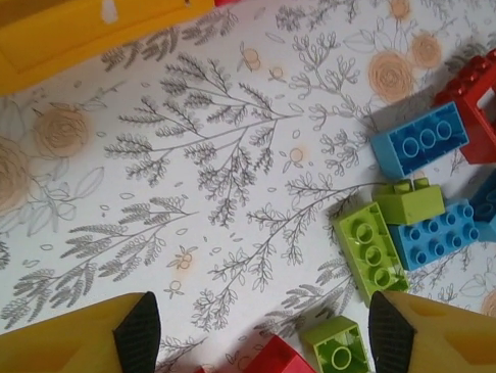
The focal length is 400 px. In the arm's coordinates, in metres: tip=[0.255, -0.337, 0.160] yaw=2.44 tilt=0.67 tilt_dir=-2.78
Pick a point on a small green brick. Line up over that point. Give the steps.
Small green brick: at (337, 353)
Where the gripper would land: (173, 254)
Error right in the picture ≈ 0.098 m
Error up in the picture ≈ -0.063 m
Picture right, in the arm's axes = (cos(yaw), sin(yaw)) = (cos(2.44), sin(2.44)) = (-0.764, 0.645)
Picture up, in the arm's axes = (-sin(yaw), cos(yaw)) = (-0.645, -0.764)
Move = error right · picture right + error up · picture up = 0.098 · (-0.764, 0.645) + (-0.063) · (-0.645, -0.764) = (-0.034, 0.111) m
New position = tip + move = (0.255, -0.337) + (-0.034, 0.111) = (0.221, -0.226) m
Distance to move = √((-0.034)² + 0.111²) = 0.116 m
Lined up before the move (within 0.02 m)? 0.116 ≥ 0.02, so no
